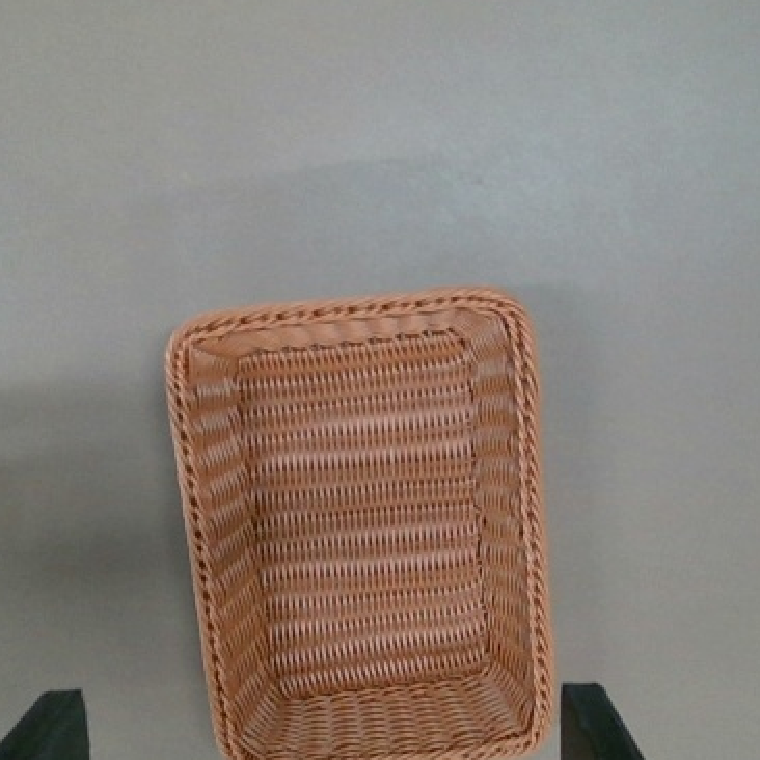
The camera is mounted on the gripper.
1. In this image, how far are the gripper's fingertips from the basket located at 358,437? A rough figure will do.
about 17 inches
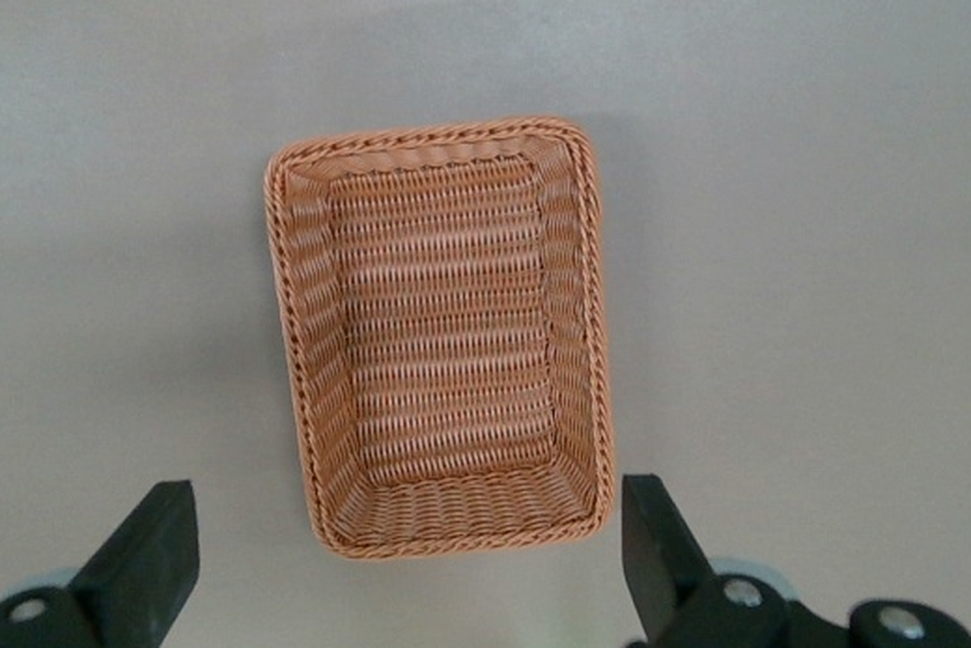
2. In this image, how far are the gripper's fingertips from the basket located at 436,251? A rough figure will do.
about 17 inches
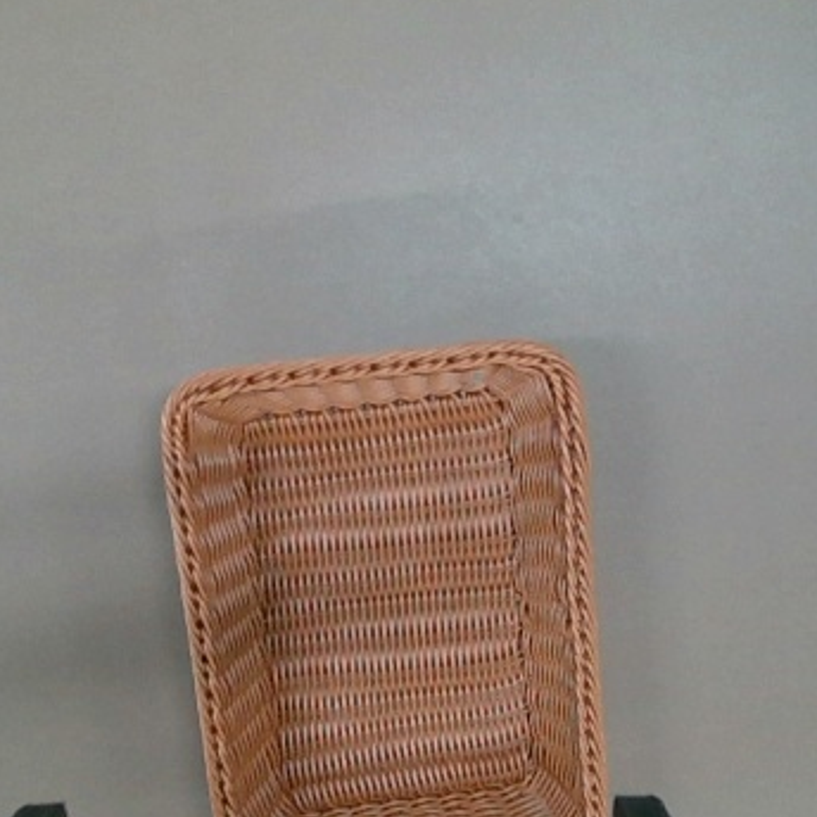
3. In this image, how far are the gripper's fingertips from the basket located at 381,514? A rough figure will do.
about 17 inches
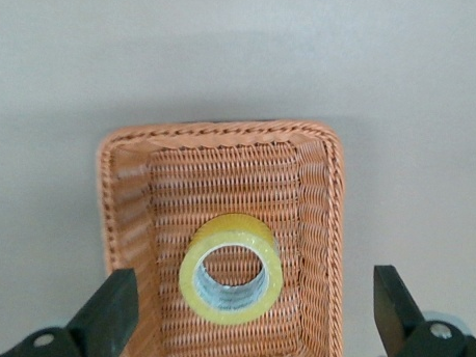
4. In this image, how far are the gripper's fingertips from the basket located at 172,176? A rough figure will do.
about 12 inches
